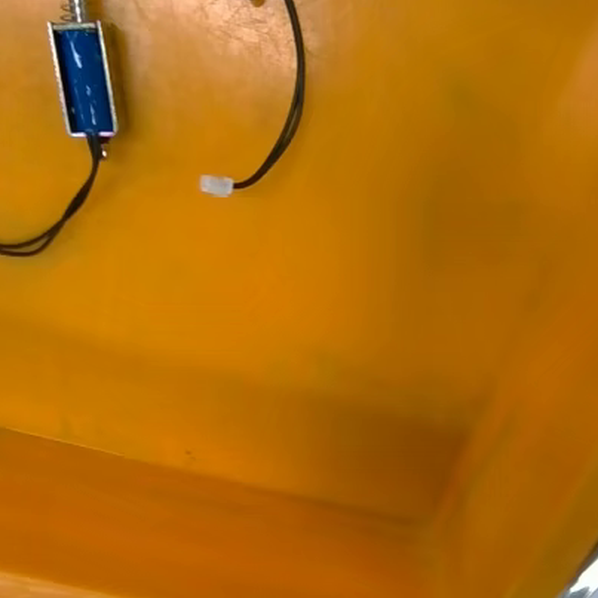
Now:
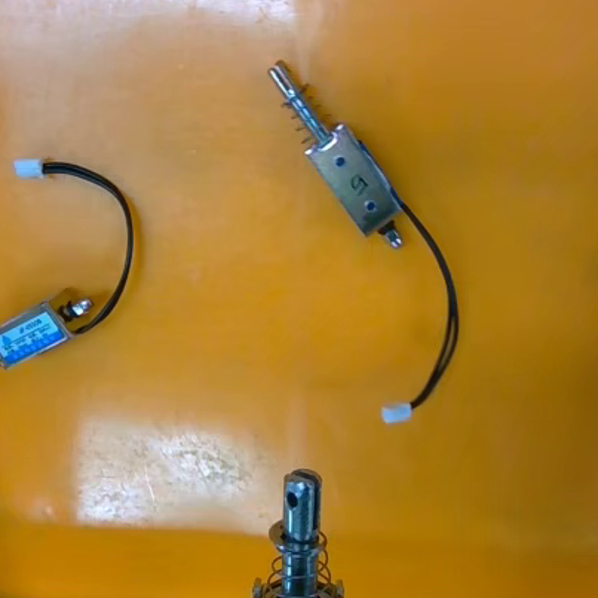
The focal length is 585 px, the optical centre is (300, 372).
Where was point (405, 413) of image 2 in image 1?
[226, 189]
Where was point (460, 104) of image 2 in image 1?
out of view
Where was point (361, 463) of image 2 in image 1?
[181, 265]
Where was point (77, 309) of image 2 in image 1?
out of view
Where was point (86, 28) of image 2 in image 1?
out of view
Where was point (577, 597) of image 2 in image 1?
[380, 460]
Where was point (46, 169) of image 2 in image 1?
out of view
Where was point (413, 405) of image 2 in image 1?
[236, 186]
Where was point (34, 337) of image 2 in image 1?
out of view
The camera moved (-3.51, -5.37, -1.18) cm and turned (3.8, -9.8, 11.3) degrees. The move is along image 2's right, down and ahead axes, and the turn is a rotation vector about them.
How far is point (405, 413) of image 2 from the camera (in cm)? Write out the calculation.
Match in image 1: (226, 189)
Lens distortion: small
Without the rotation = (226, 189) rotated by (-3.8, 9.8, -11.3) degrees = (297, 240)
Parallax in y = 240 - 413 = -173 px
Pixels from centre = 240 - 372 = -132 px
Depth = (focal length × move down - pixels from centre × move ahead) / parallax = (585 × (-5.37) - (-132) × (-1.18)) / (-173) = (-3141.45 - 155.76) / (-173) = -3297.21 / (-173) = 19.1 cm
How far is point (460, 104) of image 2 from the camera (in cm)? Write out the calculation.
Match in image 1: out of view, so can't triangulate
Depth by eye ≈ 16.9 cm
